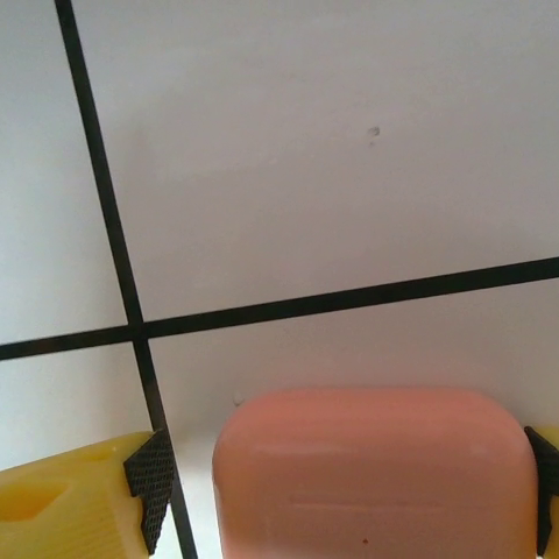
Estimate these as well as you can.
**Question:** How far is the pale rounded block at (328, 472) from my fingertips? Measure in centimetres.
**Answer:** 1.4

